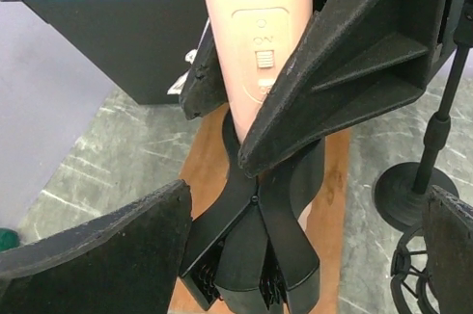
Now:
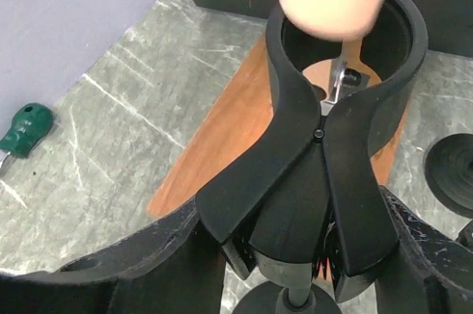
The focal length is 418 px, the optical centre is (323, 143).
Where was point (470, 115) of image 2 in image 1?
[404, 145]
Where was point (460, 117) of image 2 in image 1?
[396, 149]
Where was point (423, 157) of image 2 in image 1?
[371, 192]
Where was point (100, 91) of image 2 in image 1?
[61, 203]
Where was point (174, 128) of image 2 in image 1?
hidden
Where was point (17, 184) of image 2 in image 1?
out of view
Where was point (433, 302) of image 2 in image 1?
on the gripper
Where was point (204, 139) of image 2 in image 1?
hidden
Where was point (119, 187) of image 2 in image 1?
hidden
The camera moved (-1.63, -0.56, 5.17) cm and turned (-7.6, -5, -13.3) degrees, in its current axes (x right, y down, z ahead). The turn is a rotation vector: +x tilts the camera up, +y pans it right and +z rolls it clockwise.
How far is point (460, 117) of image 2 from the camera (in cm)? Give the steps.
Match in image 1: (396, 149)
Lens distortion: small
Corrected for the turn = (396, 149) rotated by (7.6, 5, 13.3) degrees = (437, 115)
Shift in x = 437 - 460 = -23 px
Pixels from centre = 437 - 323 = 114 px
Depth = (focal length · move right - pixels from centre · move ahead) / shift = (418 · (-1.63) - 114 · 5.17) / (-23) = (-681.34 - 589.38) / (-23) = -1270.72 / (-23) = 55.2 cm
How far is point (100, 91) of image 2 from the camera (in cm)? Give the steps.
Match in image 1: (61, 203)
Lens distortion: small
Corrected for the turn = (61, 203) rotated by (7.6, 5, 13.3) degrees = (109, 92)
Shift in x = 109 - 100 = 9 px, too small to triangulate
Estimated depth ≈ 50.4 cm
